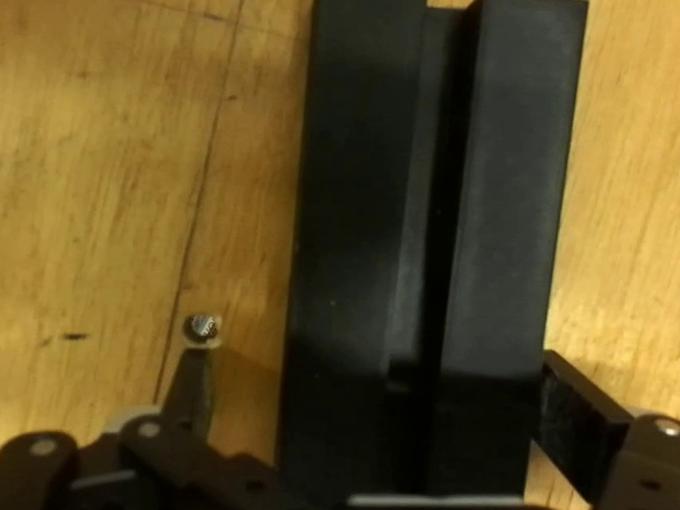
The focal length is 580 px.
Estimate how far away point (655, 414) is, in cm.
12.1
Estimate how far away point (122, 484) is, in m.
0.111
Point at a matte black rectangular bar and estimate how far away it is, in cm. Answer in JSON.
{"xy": [529, 30], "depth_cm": 13.9}
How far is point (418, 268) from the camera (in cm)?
15.1
